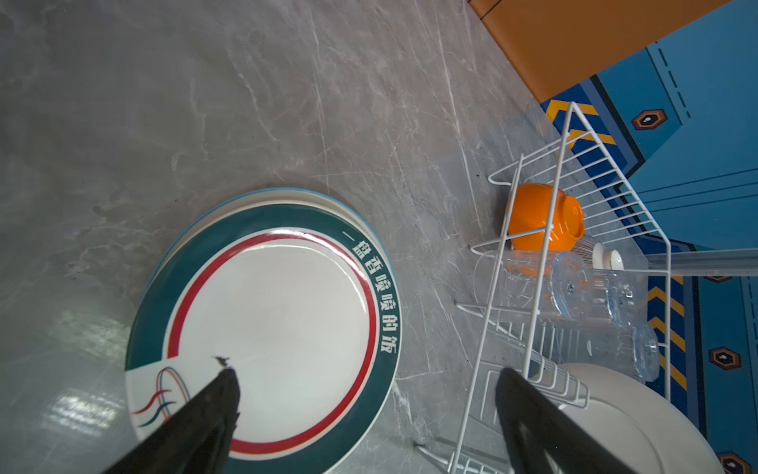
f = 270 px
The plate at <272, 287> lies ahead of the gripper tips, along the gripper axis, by 12 centimeters.
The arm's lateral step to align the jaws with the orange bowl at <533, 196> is 22 centimeters to the right.
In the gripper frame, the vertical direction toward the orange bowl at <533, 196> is down.
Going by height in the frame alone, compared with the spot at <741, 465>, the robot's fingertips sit higher.
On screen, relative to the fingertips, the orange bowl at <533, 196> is higher.
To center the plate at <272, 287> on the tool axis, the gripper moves 8 centimeters to the left and 5 centimeters down.
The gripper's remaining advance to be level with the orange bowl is 27 centimeters.
